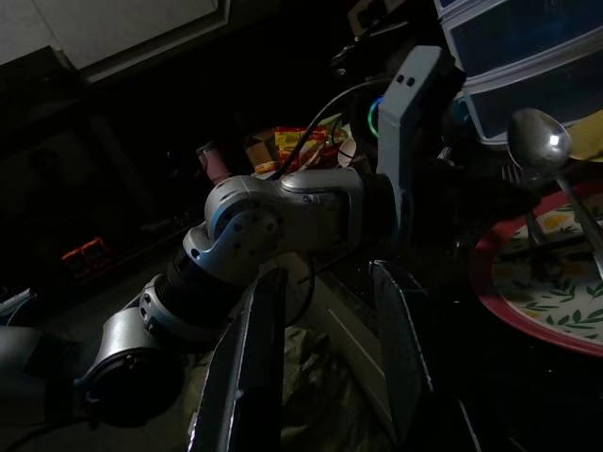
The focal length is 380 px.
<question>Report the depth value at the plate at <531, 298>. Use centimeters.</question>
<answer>25.1cm</answer>
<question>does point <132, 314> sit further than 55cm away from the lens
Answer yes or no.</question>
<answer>No</answer>
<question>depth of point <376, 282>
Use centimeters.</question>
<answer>11.0cm</answer>
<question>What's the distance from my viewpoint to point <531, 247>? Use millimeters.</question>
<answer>297mm</answer>
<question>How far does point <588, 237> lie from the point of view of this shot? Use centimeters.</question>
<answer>25.4cm</answer>
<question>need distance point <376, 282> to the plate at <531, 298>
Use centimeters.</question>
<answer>19.7cm</answer>
